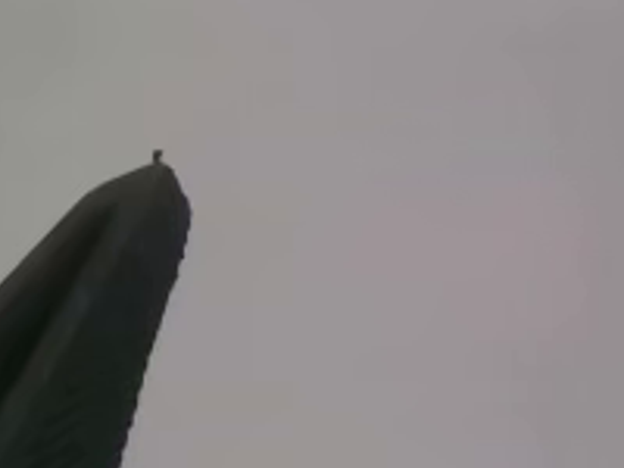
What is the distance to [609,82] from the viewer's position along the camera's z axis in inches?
14.52

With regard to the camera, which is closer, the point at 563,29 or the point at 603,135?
the point at 603,135

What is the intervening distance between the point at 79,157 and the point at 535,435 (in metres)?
0.18

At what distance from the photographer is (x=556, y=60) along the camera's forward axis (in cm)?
38.1

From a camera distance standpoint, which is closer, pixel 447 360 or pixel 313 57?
pixel 447 360

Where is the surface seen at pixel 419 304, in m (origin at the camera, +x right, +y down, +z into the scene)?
(0.032, 0.021, 0.296)

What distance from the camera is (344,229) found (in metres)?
0.32

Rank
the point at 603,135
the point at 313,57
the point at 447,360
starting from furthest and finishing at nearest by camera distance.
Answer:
1. the point at 313,57
2. the point at 603,135
3. the point at 447,360

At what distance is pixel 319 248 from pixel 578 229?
82 mm

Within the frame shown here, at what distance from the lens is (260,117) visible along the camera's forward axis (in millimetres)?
365

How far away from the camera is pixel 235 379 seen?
281mm

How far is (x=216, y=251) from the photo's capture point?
12.52 inches

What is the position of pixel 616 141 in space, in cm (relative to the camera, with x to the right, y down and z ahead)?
(10.7, -3.2, 34.4)

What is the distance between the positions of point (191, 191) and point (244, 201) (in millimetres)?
18

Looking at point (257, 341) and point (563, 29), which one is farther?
point (563, 29)

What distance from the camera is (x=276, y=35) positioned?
0.40m

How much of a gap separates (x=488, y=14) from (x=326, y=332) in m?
0.18

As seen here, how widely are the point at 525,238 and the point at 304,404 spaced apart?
0.09 m

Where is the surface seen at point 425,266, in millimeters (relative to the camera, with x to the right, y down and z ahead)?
(35, 10, 306)

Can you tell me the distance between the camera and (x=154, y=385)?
28.2 centimetres

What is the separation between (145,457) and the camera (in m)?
0.27

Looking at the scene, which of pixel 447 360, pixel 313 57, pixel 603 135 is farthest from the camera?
pixel 313 57

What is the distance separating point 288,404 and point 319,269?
0.05m
